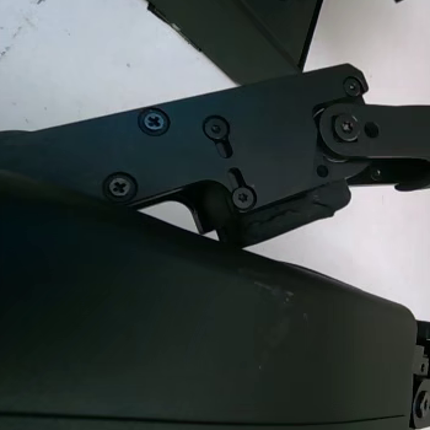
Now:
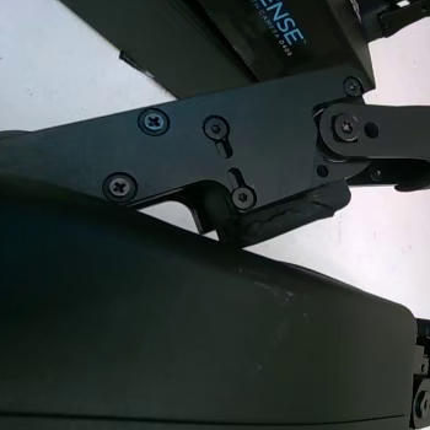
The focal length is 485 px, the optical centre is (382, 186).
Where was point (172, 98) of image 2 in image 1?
[195, 53]
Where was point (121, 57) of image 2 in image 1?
[149, 8]
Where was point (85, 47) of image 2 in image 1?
out of view
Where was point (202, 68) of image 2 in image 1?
[223, 24]
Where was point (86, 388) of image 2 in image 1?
on the gripper
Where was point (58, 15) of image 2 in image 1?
out of view
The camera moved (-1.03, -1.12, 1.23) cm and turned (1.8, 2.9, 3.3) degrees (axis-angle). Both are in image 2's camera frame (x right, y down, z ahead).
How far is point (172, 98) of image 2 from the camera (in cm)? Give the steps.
In image 1: (195, 53)
Lens distortion: small
Without the rotation = (195, 53) rotated by (-1.8, -2.9, -3.3) degrees = (161, 78)
Disparity in y = 78 - 98 = -20 px
Pixels from centre = 78 - 186 = -108 px
Depth = (focal length · move down - pixels from centre · move ahead) / disparity = (485 · (-1.12) - (-108) · 1.23) / (-20) = (-543.2 - (-132.84)) / (-20) = -410.36 / (-20) = 20.5 cm
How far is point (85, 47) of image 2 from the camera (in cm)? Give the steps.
In image 1: out of view, so can't triangulate
Depth by eye ≈ 16.6 cm
